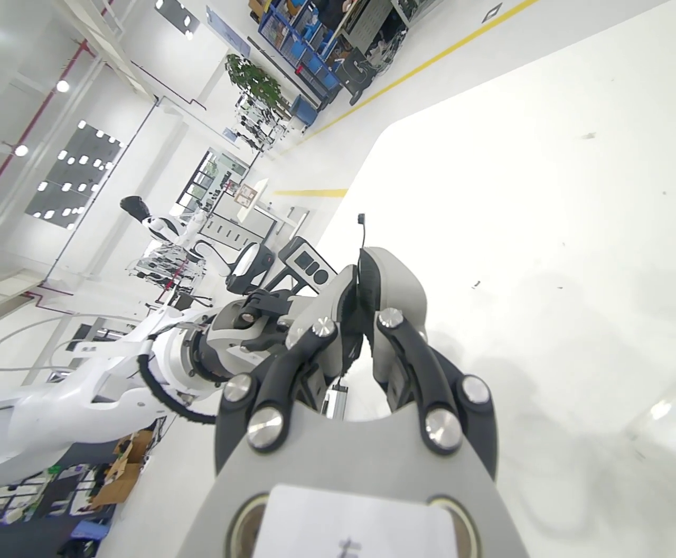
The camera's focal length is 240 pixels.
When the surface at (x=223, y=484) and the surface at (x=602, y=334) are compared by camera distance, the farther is the surface at (x=602, y=334).
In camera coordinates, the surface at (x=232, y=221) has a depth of 3.19 m.
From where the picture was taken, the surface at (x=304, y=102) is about 4.60 m away.
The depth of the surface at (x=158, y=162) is 5.46 m.
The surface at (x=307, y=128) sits 5.04 m from the camera.
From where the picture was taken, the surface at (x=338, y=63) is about 3.68 m away.
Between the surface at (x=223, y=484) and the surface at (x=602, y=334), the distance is 0.27 m.
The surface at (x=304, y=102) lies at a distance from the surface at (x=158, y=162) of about 3.77 m.
